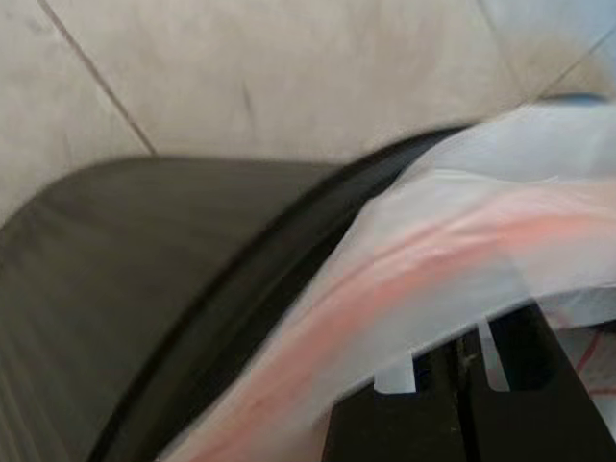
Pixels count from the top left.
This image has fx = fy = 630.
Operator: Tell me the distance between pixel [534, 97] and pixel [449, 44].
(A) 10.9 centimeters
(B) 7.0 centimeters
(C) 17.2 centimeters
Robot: A
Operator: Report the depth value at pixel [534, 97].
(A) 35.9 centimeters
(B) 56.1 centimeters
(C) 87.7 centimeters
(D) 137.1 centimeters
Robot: B
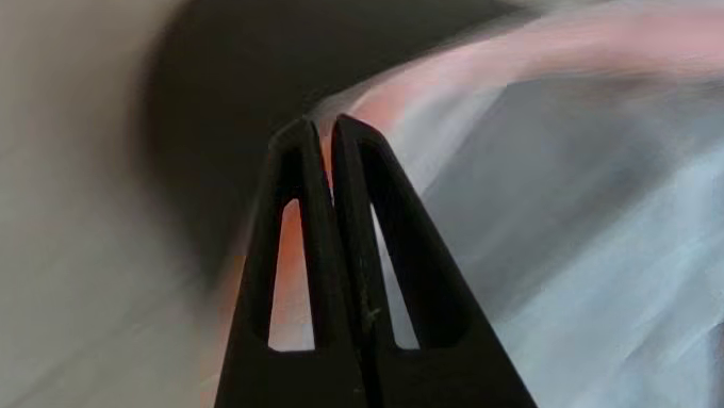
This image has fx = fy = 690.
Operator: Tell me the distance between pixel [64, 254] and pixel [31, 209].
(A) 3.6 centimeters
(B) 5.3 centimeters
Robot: A
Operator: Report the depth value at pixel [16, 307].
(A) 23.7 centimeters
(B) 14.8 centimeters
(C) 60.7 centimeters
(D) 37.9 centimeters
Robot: D
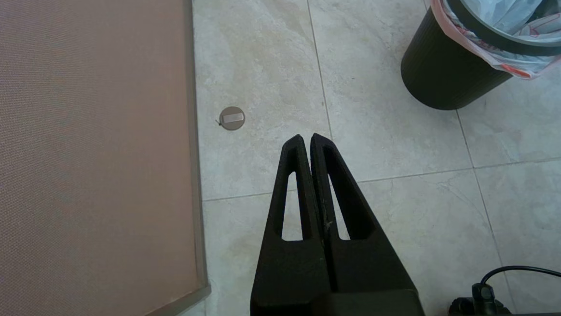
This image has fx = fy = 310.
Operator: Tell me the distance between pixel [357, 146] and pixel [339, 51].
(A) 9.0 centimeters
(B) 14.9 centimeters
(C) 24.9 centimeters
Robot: C
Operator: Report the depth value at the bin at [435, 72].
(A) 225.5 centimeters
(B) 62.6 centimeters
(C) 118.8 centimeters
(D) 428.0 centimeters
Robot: B
